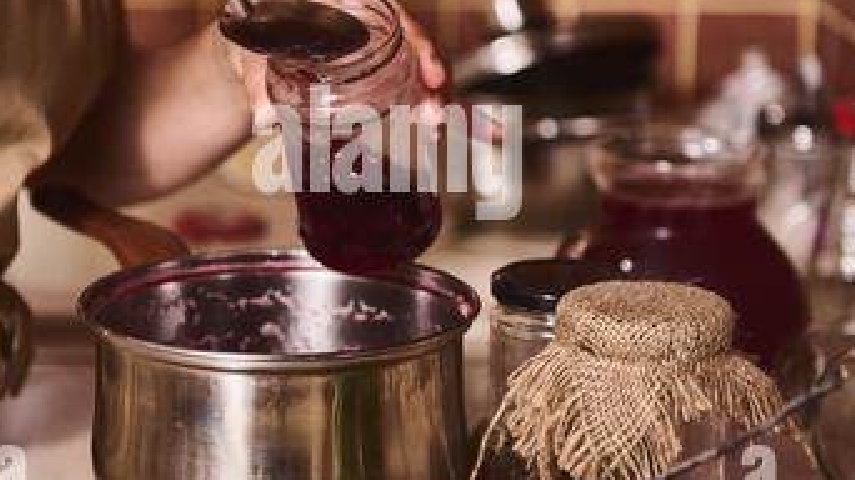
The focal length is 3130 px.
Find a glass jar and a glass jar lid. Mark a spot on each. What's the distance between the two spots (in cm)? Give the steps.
Glass jar: at (356, 146), depth ≈ 162.1 cm
Glass jar lid: at (546, 281), depth ≈ 160.2 cm
Gap across the image ≈ 11.9 cm
Depth gap = 162.1 - 160.2 = 1.9 cm
Distance = sqrt(gap across the image^2 + depth gap^2) = sqrt(11.9^2 + 1.9^2) = 12.1 cm
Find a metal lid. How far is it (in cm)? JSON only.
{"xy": [556, 51], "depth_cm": 257.8}
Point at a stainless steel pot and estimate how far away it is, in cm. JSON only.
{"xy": [281, 396], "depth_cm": 155.4}
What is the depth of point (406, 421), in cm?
158.8
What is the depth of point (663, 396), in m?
1.482
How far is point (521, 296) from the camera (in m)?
1.593
